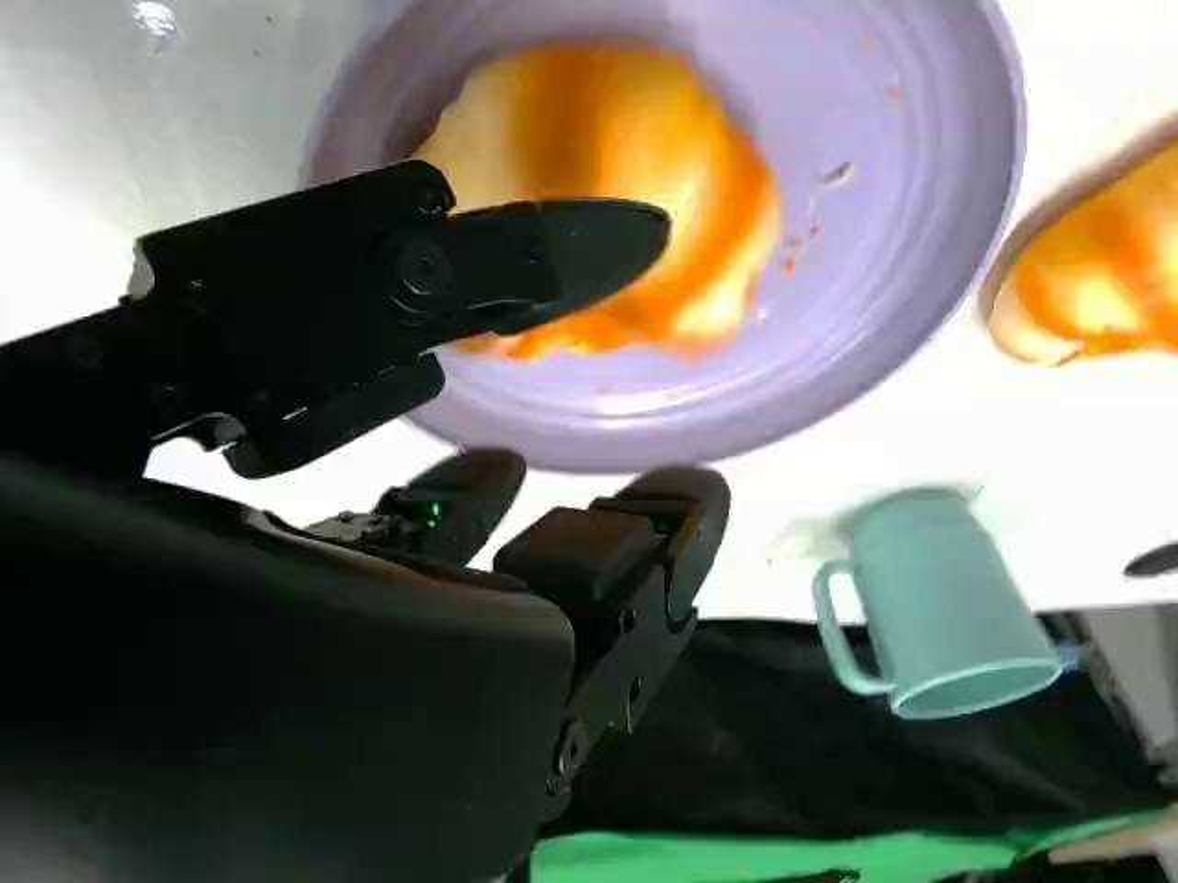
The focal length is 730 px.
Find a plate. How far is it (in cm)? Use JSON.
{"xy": [880, 109], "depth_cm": 19.0}
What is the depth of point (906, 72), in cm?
18.0
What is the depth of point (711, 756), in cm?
72.6
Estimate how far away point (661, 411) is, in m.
0.274
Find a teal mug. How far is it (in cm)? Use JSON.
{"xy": [959, 644], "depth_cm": 32.3}
